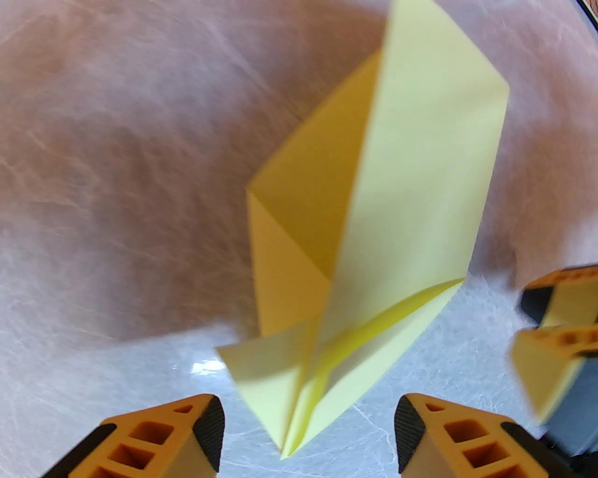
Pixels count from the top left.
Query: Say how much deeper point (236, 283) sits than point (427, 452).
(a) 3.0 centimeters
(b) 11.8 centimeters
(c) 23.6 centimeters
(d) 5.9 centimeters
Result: d
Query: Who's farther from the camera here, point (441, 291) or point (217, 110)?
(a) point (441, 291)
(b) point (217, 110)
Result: a
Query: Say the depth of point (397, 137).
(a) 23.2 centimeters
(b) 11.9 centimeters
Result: b
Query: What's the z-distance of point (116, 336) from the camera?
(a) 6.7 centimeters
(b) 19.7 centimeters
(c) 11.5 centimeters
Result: c
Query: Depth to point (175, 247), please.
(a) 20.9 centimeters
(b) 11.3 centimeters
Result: b
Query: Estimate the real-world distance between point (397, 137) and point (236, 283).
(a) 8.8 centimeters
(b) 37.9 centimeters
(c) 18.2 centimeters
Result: a
